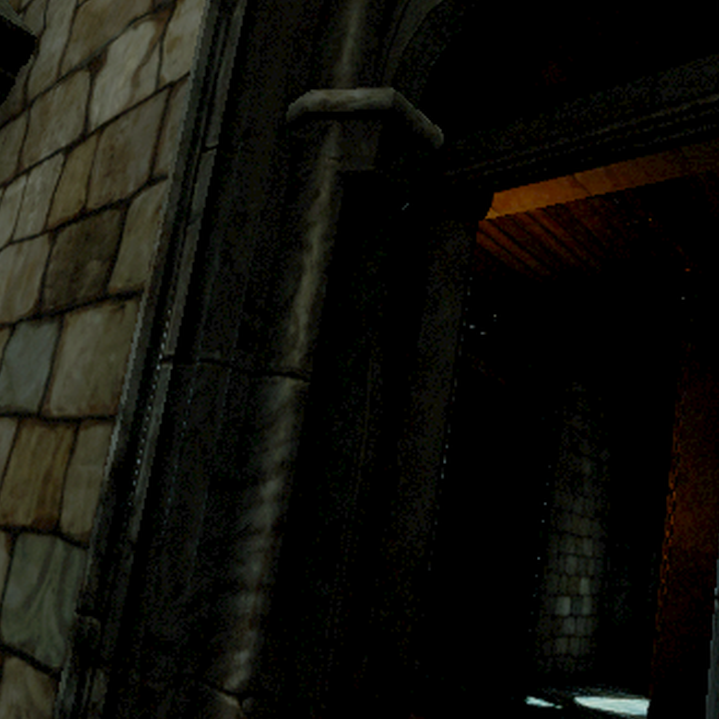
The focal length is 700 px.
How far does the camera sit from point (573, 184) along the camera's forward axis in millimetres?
5499

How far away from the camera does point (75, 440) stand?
2.01 metres

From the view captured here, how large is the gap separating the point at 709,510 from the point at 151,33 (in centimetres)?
668

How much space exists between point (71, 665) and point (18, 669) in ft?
1.33

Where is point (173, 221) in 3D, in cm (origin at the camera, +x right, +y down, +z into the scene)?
(-51, -36, 188)

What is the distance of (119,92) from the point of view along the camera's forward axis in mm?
2477

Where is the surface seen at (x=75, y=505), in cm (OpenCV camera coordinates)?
(-81, 42, 189)

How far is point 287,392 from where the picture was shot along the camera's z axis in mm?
1714

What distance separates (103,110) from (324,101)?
109cm

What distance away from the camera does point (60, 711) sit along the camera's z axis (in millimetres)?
1566

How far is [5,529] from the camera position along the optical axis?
2140 mm

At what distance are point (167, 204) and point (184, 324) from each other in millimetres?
350

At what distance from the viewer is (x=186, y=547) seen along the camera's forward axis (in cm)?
159

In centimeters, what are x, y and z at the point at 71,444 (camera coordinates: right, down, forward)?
(-88, 26, 202)

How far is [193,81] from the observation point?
198 centimetres

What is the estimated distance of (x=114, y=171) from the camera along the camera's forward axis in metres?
2.34

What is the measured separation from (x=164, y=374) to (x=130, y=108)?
3.69ft
